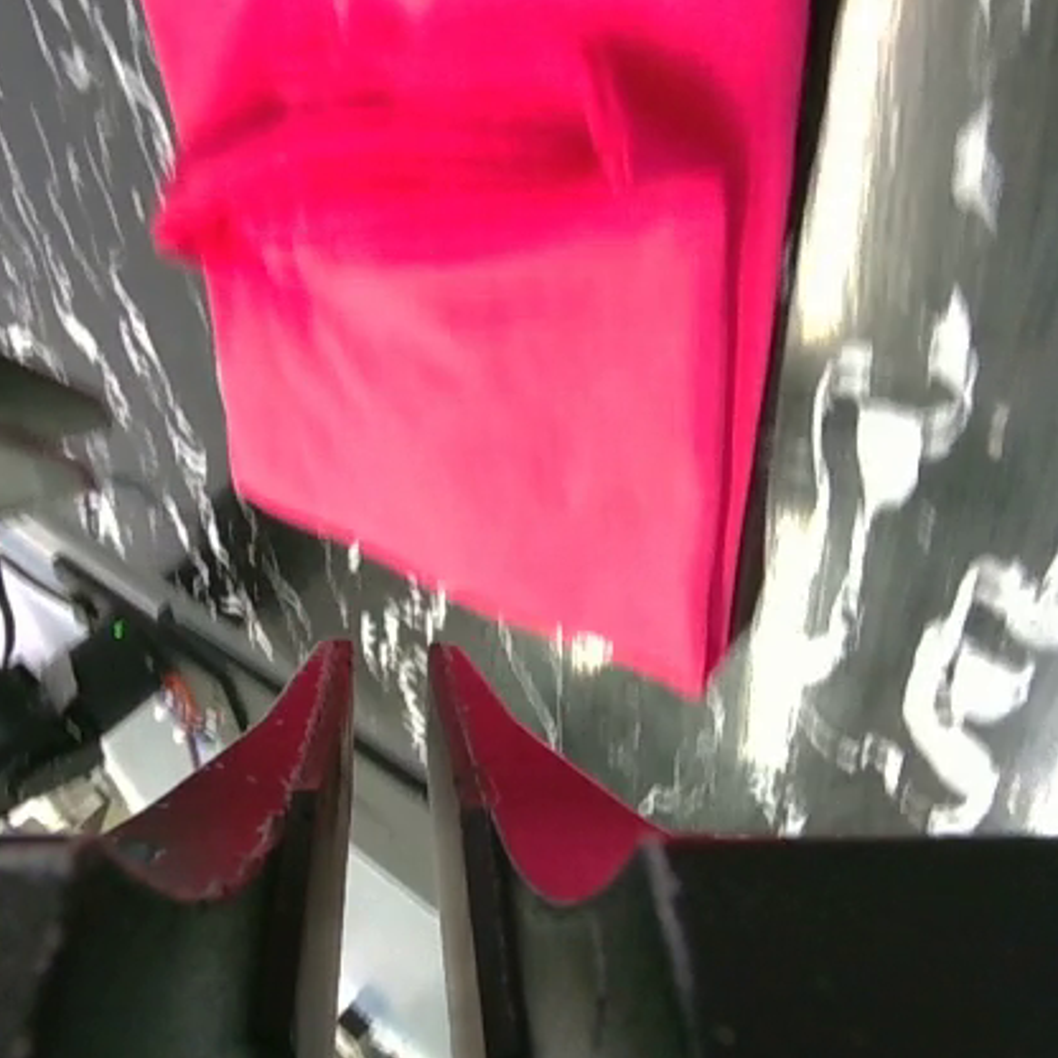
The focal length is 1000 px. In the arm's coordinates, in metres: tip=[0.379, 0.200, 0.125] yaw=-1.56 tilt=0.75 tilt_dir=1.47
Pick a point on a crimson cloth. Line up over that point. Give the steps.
Crimson cloth: pixel (476, 189)
Going straight down, the gripper lands at: (749, 344)
Offset right in the image ~ -0.060 m
Offset up in the image ~ 0.021 m
Image right, in the arm's axes = (cos(yaw), sin(yaw)) = (cos(-1.56), sin(-1.56)) = (0.011, -1.000)
Image up, in the arm's axes = (-sin(yaw), cos(yaw)) = (1.000, 0.011)
Move = offset right * image right + offset up * image up = -0.060 * (0.011, -1.000) + 0.021 * (1.000, 0.011) = (0.020, 0.060) m
Target = tip + move = (0.379, 0.200) + (0.020, 0.060) = (0.399, 0.260) m
Distance to move = sqrt(0.020**2 + 0.060**2) = 0.063 m
Lined up before moving (within 0.02 m)? 0.063 >= 0.02, so no
